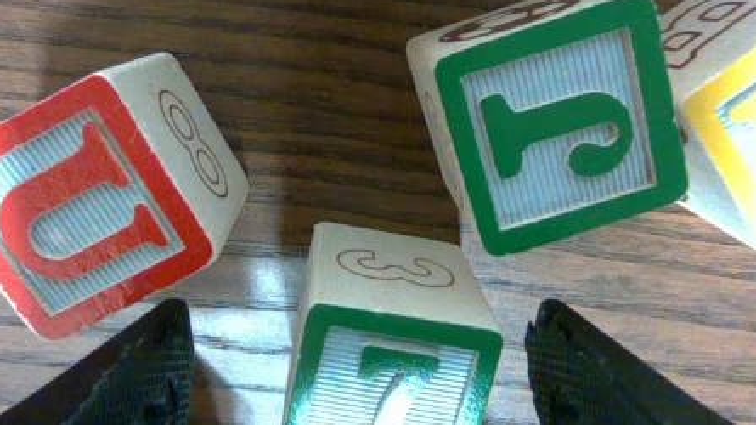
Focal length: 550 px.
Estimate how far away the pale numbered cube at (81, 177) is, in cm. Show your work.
True span ≈ 2.9 cm
Edge pixels: (41, 103), (145, 294)
Span in the image = √((145 − 41)² + (294 − 103)²) = 217 px
Depth = focal length × true span / span in the image = 550 × 2.9 / 217 = 7.4 cm
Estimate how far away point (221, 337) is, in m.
0.113
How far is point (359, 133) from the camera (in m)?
0.104
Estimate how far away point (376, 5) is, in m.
0.099
